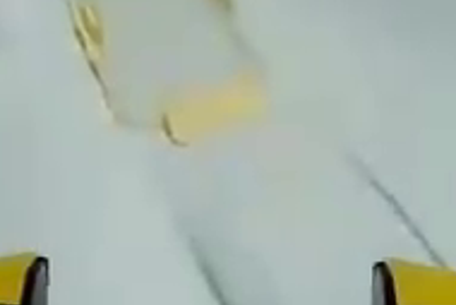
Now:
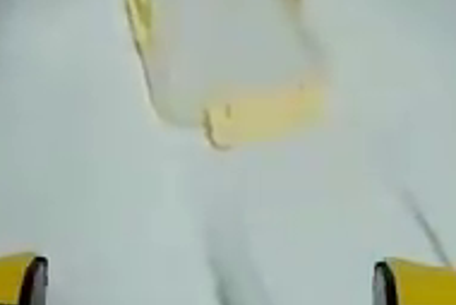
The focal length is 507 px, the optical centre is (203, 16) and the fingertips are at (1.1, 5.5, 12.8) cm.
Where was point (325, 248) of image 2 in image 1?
[296, 219]
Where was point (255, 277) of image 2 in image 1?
[234, 251]
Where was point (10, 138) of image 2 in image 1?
out of view
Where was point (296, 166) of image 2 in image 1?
[254, 152]
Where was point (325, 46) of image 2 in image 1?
[262, 50]
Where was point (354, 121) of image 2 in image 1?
[300, 109]
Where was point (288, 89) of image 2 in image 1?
[235, 89]
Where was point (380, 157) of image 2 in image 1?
[330, 137]
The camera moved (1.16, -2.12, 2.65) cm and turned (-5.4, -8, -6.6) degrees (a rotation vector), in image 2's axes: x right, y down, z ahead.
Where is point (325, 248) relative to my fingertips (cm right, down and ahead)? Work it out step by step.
In image 1: (296, 219)
Lens distortion: too large to triangulate
Depth ≈ 21.4 cm
Right of the camera ≈ 5.7 cm
Down from the camera ≈ 10.8 cm
Offset = (right, down, depth) - fingertips = (5.7, 10.8, 21.4) - (1.1, 5.5, 12.8) = (4.6, 5.3, 8.6) cm
Between the fingers? no
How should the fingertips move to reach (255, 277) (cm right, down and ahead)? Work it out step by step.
In image 1: (234, 251)
Lens distortion: too large to triangulate
Depth ≈ 20.4 cm
Right of the camera ≈ 2.3 cm
Down from the camera ≈ 11.6 cm
Offset = (right, down, depth) - fingertips = (2.3, 11.6, 20.4) - (1.1, 5.5, 12.8) = (1.2, 6.1, 7.6) cm
Between the fingers? no
